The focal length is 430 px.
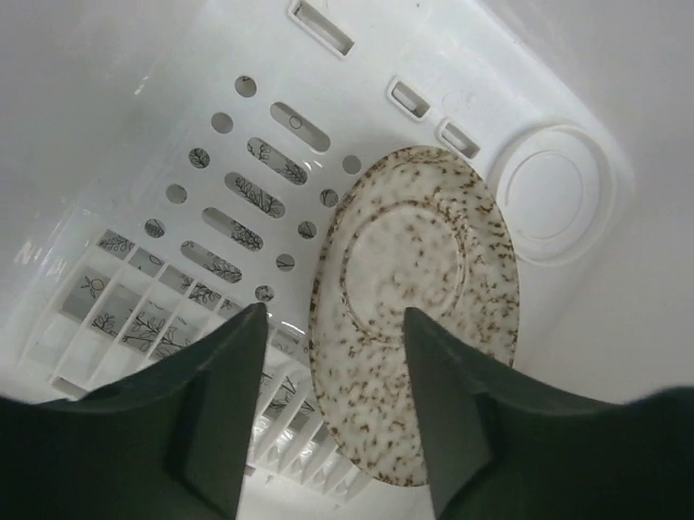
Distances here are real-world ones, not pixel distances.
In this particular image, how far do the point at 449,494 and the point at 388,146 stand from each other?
5.83 inches

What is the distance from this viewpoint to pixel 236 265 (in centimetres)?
19.6

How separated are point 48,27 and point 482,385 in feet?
0.641

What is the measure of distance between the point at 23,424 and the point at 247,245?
156 millimetres

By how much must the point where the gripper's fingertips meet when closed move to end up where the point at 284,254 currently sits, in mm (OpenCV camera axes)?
(-24, -23, 50)

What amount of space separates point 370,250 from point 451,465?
0.375ft

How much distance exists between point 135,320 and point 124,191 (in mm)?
57

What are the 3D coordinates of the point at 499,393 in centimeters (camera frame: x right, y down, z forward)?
(2.8, 2.3, 7.4)

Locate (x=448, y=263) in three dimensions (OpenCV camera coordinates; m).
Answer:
(0.054, 0.000, 0.207)

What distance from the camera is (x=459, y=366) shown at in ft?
0.296

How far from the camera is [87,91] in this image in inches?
6.62

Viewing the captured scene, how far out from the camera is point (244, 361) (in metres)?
0.118

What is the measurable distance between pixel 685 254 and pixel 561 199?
0.059 m

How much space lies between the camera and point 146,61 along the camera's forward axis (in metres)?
0.170

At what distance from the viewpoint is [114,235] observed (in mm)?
183

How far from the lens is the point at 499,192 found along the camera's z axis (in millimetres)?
210

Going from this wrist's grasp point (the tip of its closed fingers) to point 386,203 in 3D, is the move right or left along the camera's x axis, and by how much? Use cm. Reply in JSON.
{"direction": "right", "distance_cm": 2.3}

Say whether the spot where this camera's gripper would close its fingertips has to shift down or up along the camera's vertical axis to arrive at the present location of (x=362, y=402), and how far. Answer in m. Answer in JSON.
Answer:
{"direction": "down", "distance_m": 0.048}

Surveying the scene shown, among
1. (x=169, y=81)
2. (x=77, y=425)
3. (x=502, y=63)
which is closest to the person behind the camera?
(x=77, y=425)

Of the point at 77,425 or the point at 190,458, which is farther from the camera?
the point at 190,458

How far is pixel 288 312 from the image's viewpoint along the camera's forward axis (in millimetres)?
205

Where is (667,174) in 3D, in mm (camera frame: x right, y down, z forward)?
(164, -44, 209)

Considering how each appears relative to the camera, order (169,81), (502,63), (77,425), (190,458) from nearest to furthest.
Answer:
(77,425) < (190,458) < (169,81) < (502,63)

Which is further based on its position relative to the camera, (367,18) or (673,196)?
(673,196)

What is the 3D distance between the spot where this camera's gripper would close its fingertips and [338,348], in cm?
4.8

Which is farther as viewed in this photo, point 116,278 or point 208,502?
point 116,278

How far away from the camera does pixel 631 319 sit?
203mm
